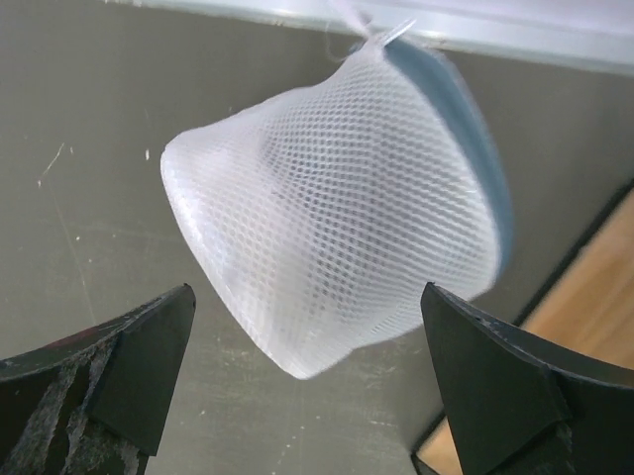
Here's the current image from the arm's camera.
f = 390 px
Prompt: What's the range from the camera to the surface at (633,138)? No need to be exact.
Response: Depth: 31 cm.

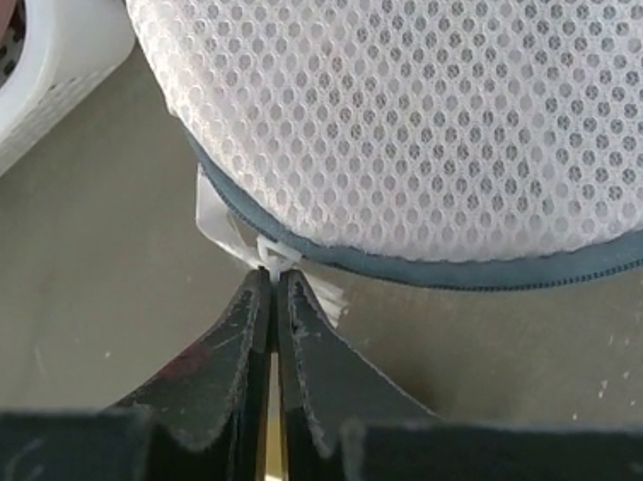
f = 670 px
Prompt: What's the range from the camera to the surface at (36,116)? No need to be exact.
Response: Depth: 28 cm.

